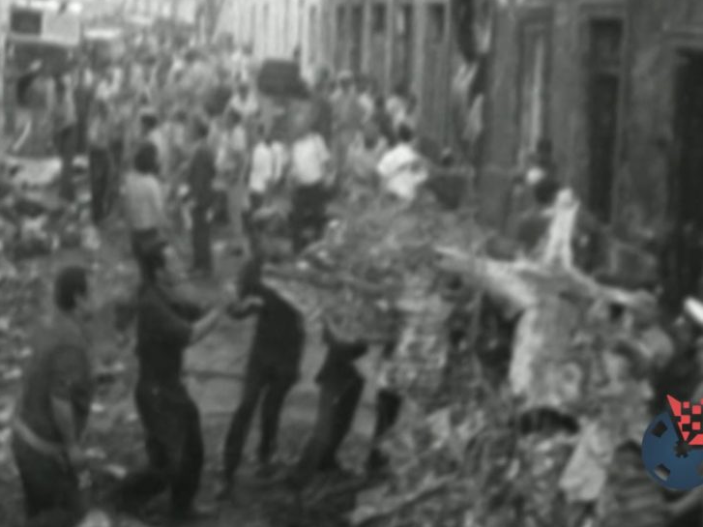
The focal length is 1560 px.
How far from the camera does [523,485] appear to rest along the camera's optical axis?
794 centimetres

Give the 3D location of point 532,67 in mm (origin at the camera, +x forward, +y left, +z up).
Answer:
(19157, -2212, 2403)

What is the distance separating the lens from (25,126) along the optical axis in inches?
1112

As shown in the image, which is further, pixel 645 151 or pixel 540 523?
pixel 645 151

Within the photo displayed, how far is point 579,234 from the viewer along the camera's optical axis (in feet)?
50.2

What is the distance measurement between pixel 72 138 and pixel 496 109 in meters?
5.68

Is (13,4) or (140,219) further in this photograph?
(13,4)

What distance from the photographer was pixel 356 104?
23494mm

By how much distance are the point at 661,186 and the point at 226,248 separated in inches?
234

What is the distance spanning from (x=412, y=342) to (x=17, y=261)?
26.9ft

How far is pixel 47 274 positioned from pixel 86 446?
6.20 metres

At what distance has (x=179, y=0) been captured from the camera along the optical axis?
6371cm

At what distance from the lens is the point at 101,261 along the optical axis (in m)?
17.7

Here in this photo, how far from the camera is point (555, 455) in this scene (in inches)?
309

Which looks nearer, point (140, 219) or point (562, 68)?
point (140, 219)

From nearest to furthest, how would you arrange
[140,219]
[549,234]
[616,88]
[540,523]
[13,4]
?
[540,523] → [549,234] → [140,219] → [616,88] → [13,4]

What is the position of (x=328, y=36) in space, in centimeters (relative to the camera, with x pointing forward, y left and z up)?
(3846, 57, 561)

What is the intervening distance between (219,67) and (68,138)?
17.0 metres

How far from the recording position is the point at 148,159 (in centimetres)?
1288

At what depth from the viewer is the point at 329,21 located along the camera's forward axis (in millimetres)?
38112

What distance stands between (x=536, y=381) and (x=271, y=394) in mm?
2105

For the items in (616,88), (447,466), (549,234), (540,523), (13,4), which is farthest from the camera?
(13,4)

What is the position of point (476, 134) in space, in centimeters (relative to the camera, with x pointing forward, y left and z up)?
(2130, -170, 175)
